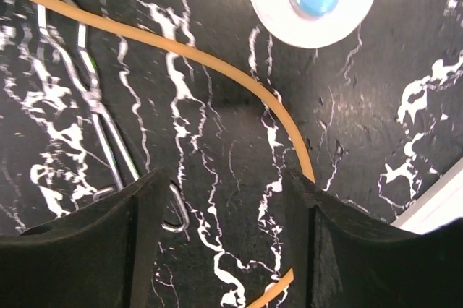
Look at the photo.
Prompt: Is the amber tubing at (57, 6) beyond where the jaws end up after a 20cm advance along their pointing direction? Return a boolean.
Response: False

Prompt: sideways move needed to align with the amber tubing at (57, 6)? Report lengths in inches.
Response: The left/right displacement of the amber tubing at (57, 6) relative to the tool tip is 4.1in left.

